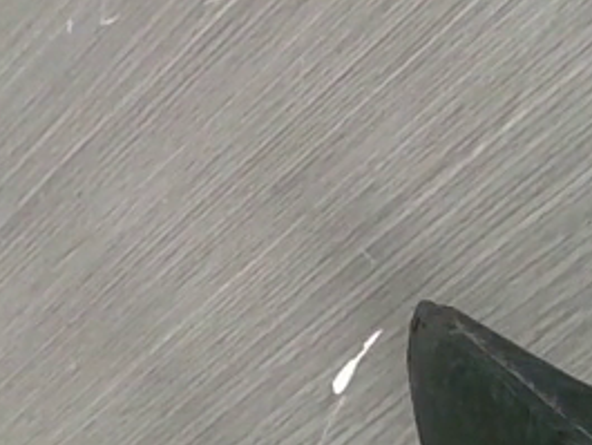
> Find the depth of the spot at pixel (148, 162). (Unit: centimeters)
37.3 centimeters
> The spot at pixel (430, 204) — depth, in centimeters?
33.6 centimeters
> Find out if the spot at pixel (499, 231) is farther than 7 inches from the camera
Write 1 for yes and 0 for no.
1
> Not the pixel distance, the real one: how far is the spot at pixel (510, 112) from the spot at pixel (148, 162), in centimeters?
13.5 centimeters
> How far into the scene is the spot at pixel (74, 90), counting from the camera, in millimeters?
387 millimeters
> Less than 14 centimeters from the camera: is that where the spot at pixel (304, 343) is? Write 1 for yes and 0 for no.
0
